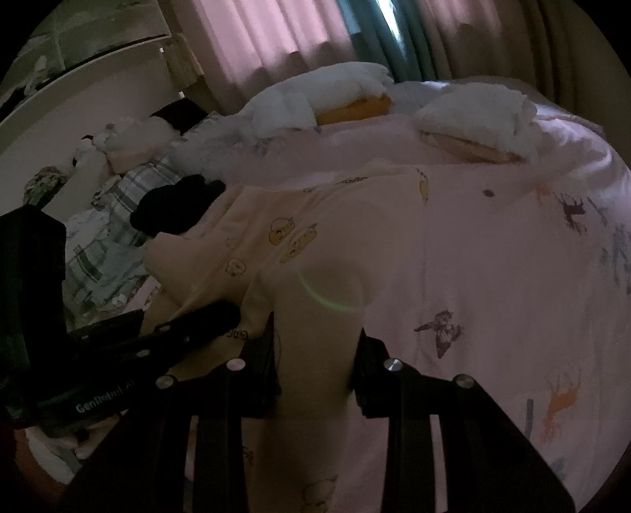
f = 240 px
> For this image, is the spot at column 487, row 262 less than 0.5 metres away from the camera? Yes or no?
Yes.
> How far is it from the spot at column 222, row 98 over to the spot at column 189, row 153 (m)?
0.863 metres.
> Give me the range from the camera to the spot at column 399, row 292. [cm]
28.9 centimetres.
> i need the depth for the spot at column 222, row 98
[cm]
136.9 centimetres.
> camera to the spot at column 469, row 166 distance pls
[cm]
38.5 centimetres.
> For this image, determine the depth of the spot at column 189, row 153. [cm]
86.7 centimetres.
